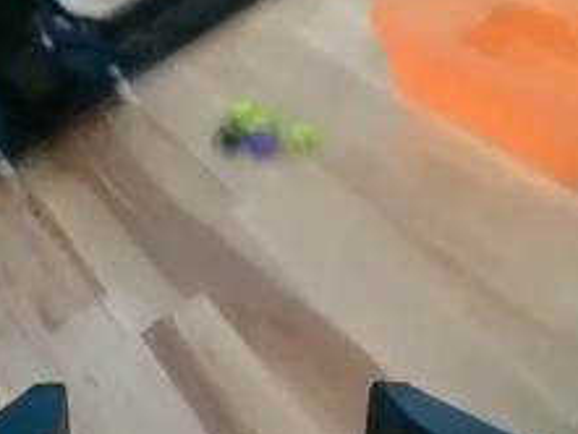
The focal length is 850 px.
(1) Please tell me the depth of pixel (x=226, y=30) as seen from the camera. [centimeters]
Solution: 67.2
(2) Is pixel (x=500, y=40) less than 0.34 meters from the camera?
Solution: No.
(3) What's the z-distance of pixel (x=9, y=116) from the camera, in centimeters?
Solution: 61.9
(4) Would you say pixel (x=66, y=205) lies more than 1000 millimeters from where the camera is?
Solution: No.
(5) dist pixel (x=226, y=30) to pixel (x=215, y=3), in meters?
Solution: 0.026
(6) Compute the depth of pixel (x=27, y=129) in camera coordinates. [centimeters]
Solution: 61.9
